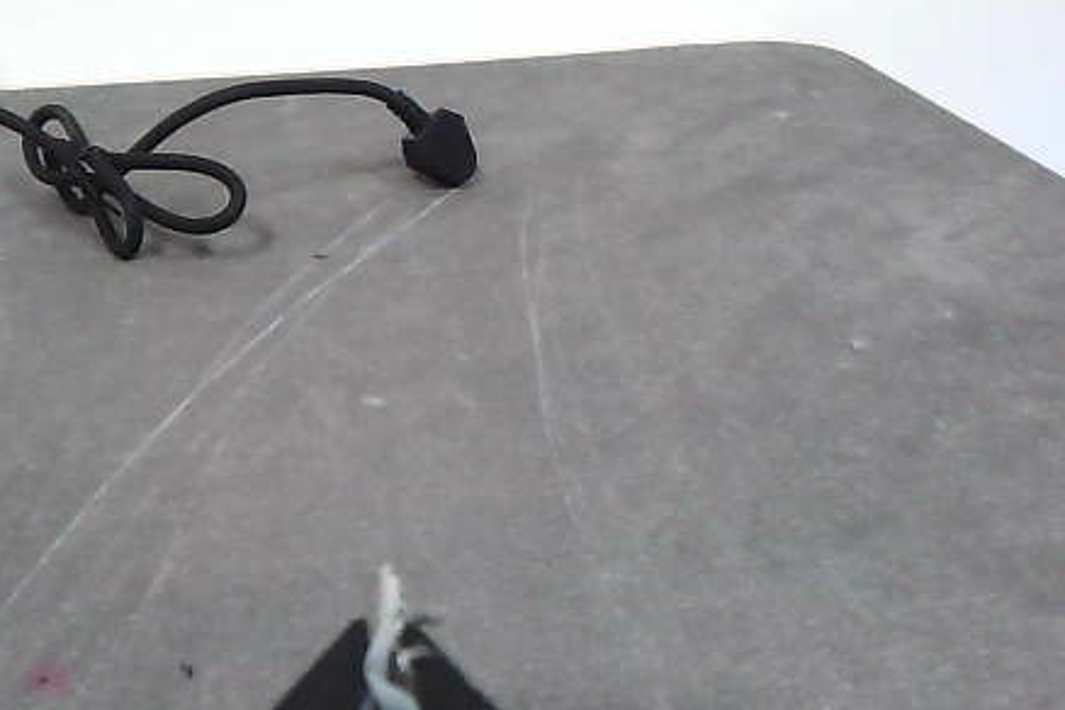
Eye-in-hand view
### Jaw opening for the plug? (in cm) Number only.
3.4

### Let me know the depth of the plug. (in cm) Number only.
55.0

